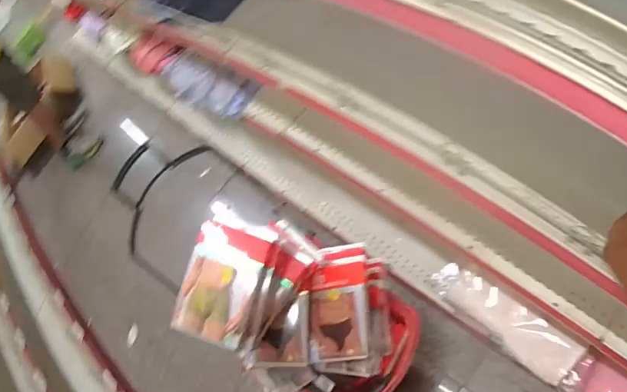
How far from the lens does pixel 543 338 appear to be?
1.019 metres

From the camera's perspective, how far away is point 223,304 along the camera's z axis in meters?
0.791

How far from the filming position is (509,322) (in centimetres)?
108.6

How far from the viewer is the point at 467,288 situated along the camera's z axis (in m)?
1.131

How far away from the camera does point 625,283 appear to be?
1.230ft

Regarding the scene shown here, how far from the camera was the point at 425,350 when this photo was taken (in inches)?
55.30
